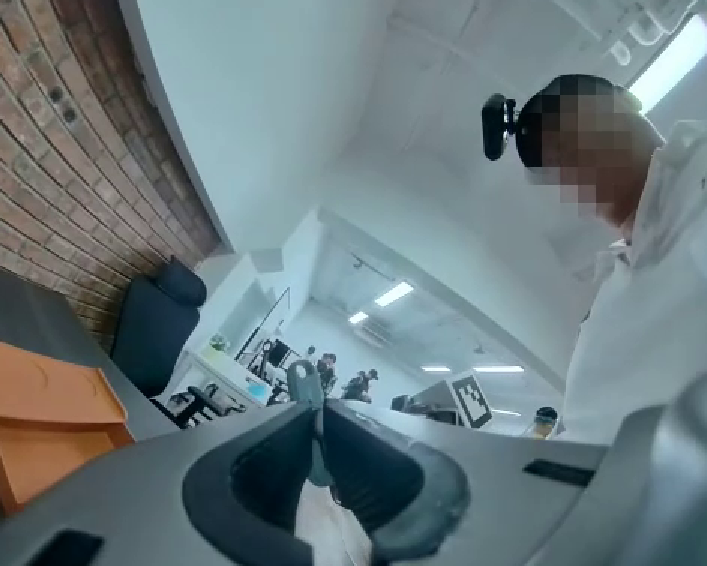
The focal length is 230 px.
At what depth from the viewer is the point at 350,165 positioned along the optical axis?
1.838 m

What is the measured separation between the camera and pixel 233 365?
1.418 meters

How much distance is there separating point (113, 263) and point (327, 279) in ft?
13.781

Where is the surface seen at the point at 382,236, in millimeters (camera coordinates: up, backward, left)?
(342, -1674, -213)

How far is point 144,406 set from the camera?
1.271 ft

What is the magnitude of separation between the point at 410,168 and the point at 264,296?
1.883 metres

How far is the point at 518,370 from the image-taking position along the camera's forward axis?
11.650 ft

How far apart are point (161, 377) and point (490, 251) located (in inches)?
98.84

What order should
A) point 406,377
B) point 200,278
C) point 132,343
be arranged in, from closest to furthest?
point 132,343 → point 200,278 → point 406,377

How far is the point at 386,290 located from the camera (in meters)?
3.987

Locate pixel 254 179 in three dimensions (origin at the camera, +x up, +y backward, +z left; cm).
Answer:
(52.1, -99.8, 47.3)

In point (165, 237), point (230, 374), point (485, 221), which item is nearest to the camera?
point (165, 237)

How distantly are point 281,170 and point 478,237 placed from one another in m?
1.690

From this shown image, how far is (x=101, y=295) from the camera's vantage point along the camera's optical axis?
21.95 inches

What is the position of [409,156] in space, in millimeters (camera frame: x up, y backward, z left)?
(1190, -2028, -553)

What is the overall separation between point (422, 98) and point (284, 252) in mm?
1599

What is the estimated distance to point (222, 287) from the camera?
1191 millimetres

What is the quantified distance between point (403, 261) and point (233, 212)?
121.6 centimetres

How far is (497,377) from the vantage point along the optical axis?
398.1 cm

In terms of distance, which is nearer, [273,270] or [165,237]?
[165,237]

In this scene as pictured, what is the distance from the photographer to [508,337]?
1.753 metres

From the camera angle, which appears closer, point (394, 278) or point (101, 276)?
point (101, 276)

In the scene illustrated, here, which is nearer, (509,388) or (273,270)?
(273,270)
